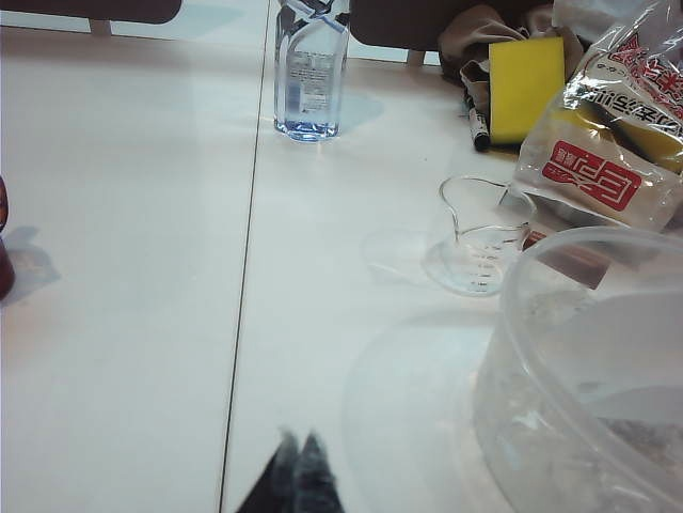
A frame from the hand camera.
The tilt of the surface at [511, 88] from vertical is 48 deg.
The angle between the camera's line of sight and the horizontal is 39 deg.
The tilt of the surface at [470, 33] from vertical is 43 deg.
